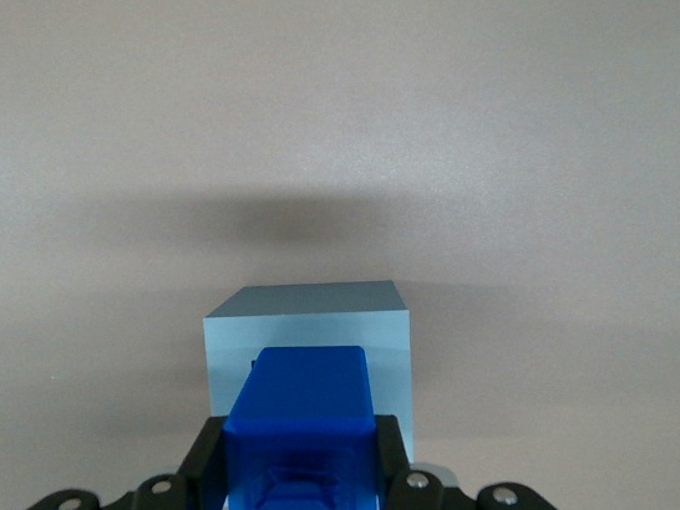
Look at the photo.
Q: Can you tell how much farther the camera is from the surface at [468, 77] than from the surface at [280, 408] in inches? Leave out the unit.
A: 5.1
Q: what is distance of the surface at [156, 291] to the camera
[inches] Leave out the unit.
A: 11.3
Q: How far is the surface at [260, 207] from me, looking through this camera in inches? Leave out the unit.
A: 11.1
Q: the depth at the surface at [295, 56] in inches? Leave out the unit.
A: 10.8
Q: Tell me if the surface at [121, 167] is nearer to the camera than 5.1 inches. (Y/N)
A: N
